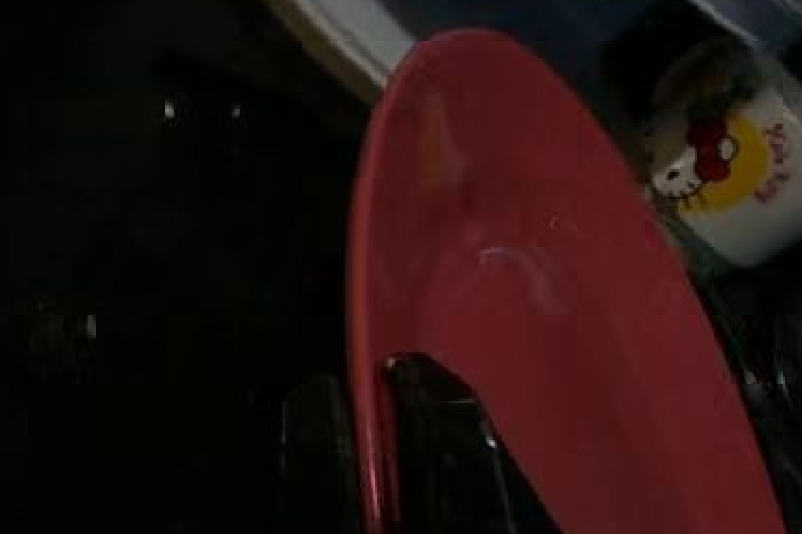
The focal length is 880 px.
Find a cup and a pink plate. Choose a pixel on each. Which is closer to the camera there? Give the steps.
Cup: at (753, 168), depth: about 34.4 cm
Pink plate: at (509, 258), depth: about 21.4 cm
Compare the depths: 21.4 < 34.4
Answer: pink plate
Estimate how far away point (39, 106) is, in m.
0.208
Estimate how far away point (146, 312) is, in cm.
19.3
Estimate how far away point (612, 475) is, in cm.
21.4
